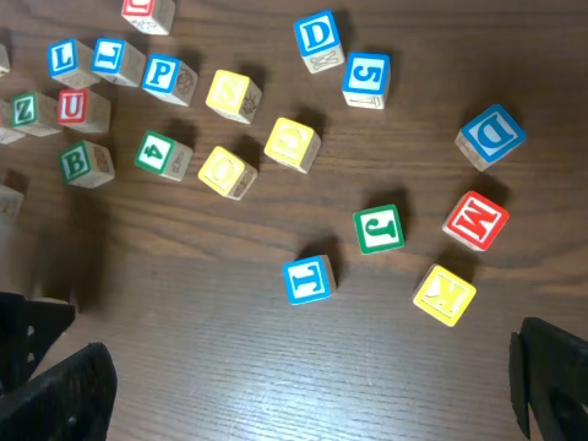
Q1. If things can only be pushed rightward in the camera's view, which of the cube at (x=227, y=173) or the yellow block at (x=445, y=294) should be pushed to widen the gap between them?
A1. the yellow block

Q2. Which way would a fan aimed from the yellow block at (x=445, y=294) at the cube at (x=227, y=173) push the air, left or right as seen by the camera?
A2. left

